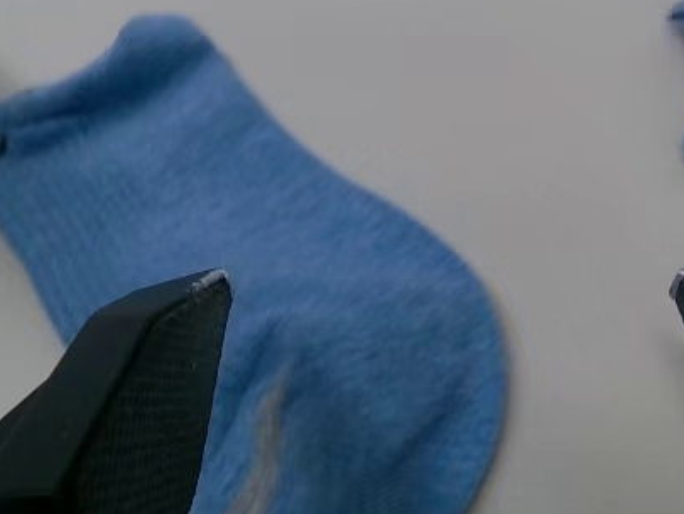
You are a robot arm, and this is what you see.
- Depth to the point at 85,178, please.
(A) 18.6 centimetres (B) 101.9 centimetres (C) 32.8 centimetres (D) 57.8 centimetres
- A
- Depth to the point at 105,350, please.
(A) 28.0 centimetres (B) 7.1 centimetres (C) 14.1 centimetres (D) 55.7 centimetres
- B
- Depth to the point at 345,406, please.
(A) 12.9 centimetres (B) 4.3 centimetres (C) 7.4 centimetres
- A
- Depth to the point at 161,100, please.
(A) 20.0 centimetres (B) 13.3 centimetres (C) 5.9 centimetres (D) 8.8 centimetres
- A
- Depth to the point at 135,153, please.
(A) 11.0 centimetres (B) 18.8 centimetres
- B
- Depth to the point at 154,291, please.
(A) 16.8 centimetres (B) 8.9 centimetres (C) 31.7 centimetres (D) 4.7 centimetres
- B
